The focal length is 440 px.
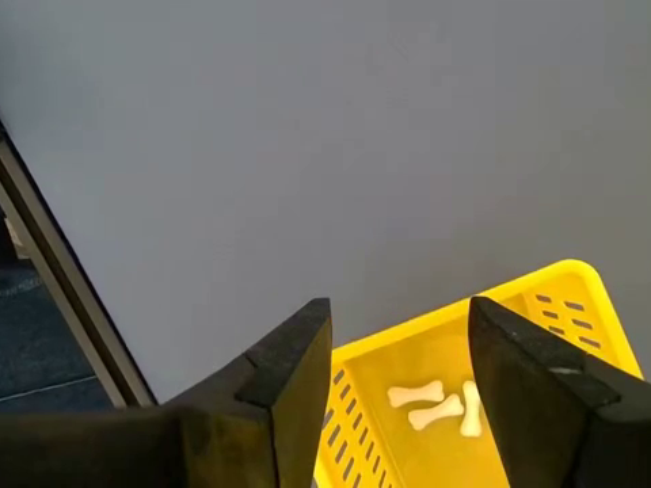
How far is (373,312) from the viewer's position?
20.6cm

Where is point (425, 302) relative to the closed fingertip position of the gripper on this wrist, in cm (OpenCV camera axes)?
(2.6, 0.9, 9.3)

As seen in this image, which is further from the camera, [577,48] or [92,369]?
[92,369]

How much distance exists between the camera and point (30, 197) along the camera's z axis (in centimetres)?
23.5

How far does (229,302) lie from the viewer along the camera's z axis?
21.9 cm

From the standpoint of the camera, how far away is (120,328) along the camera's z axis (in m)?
0.233

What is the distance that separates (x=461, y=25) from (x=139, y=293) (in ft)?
0.652

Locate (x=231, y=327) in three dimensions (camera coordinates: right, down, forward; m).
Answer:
(-0.045, 0.041, 0.220)

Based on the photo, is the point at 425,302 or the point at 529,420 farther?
the point at 425,302

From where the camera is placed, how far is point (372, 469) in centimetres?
18.8

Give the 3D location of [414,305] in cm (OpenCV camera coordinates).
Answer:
(4.1, 2.8, 20.2)

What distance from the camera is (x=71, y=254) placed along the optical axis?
234 mm

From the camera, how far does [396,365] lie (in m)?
0.204

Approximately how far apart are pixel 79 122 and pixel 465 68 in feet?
0.616

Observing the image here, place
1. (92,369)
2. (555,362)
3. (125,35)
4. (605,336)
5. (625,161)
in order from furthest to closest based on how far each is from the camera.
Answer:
(92,369)
(125,35)
(625,161)
(605,336)
(555,362)

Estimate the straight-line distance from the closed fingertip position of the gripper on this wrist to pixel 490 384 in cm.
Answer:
2.6

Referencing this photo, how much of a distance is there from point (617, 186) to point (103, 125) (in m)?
0.241

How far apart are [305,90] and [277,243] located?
0.072 m

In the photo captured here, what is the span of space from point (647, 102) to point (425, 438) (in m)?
0.179

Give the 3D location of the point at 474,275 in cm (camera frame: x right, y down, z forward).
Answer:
(6.7, 1.4, 19.5)

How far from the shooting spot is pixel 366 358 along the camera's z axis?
0.206 meters

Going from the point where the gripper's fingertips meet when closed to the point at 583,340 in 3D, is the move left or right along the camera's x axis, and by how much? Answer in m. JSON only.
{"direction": "right", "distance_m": 0.075}

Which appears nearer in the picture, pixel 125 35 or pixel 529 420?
pixel 529 420

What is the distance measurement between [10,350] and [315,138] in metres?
0.243

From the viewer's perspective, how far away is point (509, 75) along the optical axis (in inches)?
7.32

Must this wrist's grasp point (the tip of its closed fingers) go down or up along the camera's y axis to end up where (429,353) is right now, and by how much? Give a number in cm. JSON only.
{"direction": "down", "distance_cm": 3.2}

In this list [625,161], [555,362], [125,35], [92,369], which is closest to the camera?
[555,362]
